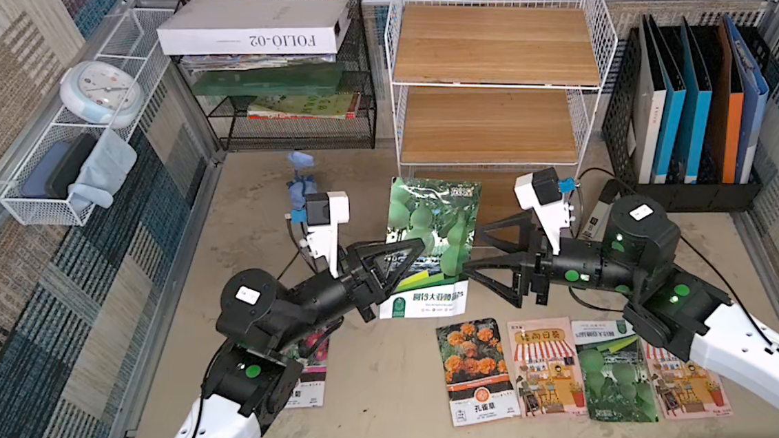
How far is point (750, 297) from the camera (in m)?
0.977
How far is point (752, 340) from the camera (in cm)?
50.5
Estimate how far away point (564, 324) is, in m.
0.947
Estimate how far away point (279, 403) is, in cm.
55.4
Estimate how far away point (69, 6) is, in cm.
80.4
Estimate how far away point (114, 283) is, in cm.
89.8
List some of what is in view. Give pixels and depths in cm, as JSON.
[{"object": "orange marigold seed bag", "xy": [479, 377], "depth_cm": 88.0}, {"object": "pink shop seed bag", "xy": [548, 381], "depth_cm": 87.8}, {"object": "green and red book", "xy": [344, 107], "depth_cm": 103.1}, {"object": "green plastic case", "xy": [326, 81], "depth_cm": 101.5}, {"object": "black mesh document tray", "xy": [238, 133], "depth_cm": 121.5}, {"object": "blue file folder", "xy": [753, 89], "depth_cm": 88.6}]
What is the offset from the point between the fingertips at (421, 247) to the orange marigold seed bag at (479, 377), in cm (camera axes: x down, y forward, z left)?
24.5, 24.6, -8.6
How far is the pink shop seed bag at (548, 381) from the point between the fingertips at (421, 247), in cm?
40.4
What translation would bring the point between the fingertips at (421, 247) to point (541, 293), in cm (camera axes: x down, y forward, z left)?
4.7, -4.2, -13.8
